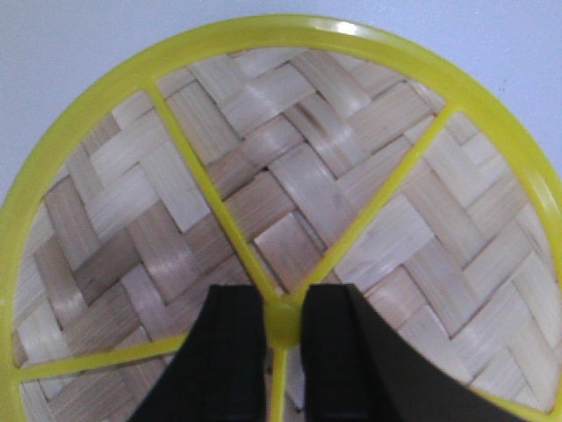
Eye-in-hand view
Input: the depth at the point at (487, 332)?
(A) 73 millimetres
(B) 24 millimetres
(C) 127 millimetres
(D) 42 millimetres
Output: C
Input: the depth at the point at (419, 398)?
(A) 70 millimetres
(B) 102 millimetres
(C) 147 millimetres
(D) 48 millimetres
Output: A
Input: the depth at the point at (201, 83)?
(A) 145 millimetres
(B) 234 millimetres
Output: A
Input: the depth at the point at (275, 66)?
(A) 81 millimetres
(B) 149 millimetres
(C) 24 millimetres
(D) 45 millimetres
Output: B
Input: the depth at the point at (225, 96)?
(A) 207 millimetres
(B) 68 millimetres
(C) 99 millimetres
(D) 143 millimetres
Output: D
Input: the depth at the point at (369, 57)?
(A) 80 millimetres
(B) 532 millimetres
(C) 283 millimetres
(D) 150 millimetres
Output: D
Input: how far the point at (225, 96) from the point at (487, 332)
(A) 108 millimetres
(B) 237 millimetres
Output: A
